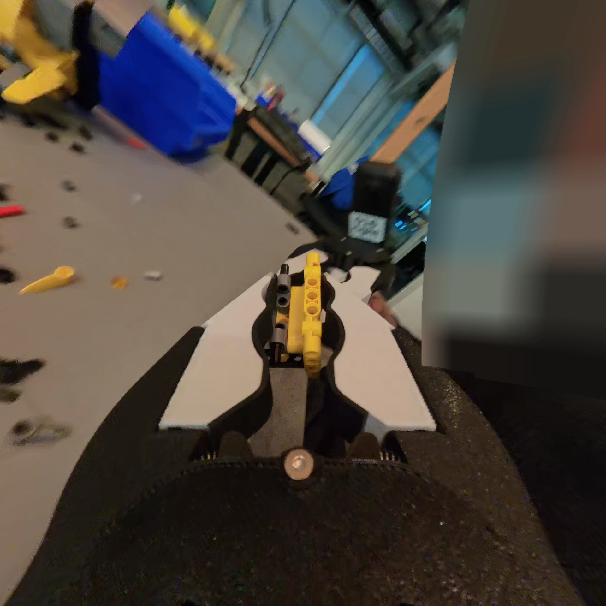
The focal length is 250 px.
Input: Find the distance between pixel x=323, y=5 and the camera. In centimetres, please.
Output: 484.1 cm
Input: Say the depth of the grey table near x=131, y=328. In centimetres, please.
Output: 15.7 cm
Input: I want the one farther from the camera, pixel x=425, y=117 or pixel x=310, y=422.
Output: pixel x=425, y=117
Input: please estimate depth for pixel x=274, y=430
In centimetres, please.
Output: 17.8 cm
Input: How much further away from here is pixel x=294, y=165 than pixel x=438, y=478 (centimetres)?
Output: 139.1 cm
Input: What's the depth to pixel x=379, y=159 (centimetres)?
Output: 246.8 cm
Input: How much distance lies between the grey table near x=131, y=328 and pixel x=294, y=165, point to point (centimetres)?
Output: 151.3 cm
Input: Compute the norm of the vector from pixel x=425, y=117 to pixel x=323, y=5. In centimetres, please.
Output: 480.6 cm
